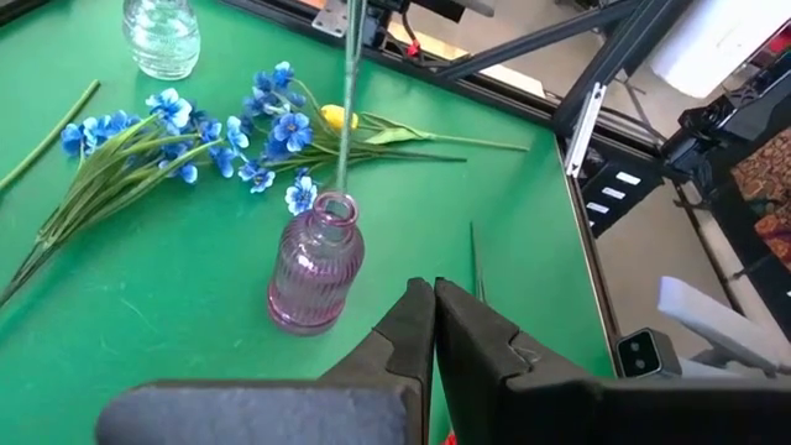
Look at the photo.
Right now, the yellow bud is 411 millimeters from the gripper tips.
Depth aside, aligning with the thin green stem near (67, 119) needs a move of 326 millimeters left and 23 millimeters up.
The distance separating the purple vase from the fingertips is 167 millimeters.
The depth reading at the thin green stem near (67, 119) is 376 millimeters.
